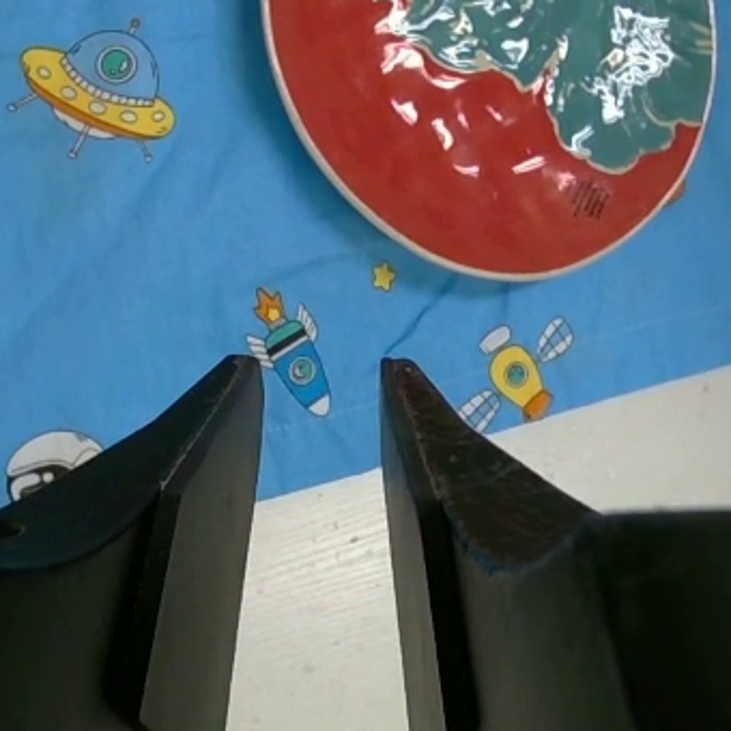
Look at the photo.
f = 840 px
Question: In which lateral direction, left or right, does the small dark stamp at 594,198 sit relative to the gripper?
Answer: Going by the photo, right.

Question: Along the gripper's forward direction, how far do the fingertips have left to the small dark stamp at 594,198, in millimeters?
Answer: That'd be 178 millimeters.

